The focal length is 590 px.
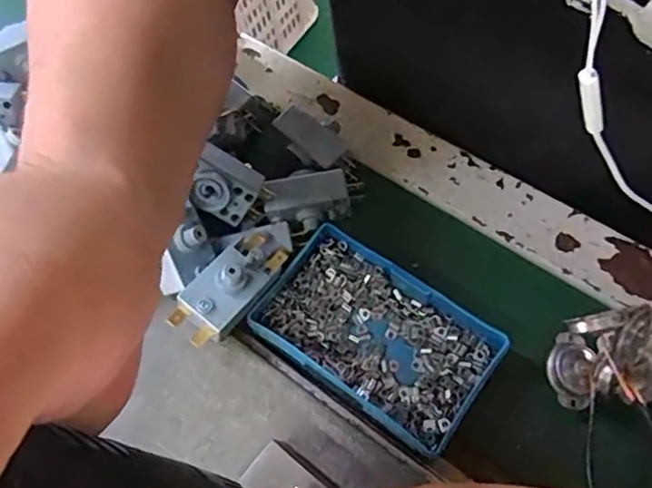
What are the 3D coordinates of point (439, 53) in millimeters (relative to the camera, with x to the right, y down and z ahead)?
(67, -113, 352)

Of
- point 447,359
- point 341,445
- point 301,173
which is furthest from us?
point 301,173

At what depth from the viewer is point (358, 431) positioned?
277 mm

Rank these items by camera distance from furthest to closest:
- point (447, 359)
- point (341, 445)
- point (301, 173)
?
point (301, 173) → point (447, 359) → point (341, 445)

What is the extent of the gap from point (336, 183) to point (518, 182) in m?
0.105

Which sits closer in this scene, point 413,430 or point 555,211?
point 413,430

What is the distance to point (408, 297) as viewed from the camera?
317 millimetres

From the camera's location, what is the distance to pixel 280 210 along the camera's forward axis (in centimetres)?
33.4

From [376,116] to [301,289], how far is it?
0.402 ft

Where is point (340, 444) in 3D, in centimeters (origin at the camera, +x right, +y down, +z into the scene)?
(0.7, 9.2, 27.3)

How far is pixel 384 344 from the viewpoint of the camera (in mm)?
314

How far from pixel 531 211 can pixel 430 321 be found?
8.6 cm

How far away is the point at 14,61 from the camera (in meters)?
0.355

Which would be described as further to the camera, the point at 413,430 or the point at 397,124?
the point at 397,124

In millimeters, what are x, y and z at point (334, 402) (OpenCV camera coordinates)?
(4, 76, 286)

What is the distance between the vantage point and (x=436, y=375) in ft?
0.984

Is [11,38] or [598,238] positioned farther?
[11,38]

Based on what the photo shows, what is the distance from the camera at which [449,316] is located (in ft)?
1.023

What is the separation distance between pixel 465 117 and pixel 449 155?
0.024 meters

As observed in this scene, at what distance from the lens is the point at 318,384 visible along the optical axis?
0.951 ft

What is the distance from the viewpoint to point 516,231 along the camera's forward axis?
0.330 meters

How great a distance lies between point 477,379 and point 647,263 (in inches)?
4.42

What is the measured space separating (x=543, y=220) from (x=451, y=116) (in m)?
0.083
